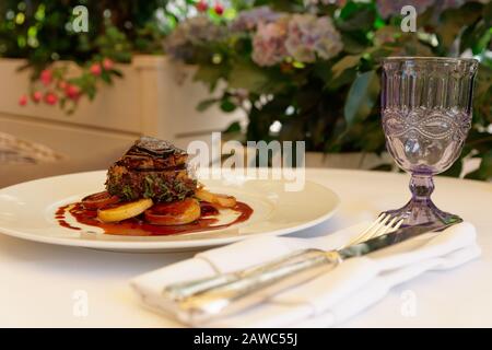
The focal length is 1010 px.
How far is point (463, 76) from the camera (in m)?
0.851
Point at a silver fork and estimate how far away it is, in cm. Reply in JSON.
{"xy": [277, 264], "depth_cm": 66.7}
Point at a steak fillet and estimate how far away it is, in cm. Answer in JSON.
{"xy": [151, 173], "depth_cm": 83.3}
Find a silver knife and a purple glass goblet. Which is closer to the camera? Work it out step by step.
Silver knife: at (270, 277), depth ≈ 64.5 cm
Purple glass goblet: at (425, 125), depth ≈ 86.7 cm
Comparison: 64.5 < 86.7
Closer to the camera: silver knife
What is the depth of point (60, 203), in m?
0.914
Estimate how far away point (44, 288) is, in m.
0.716
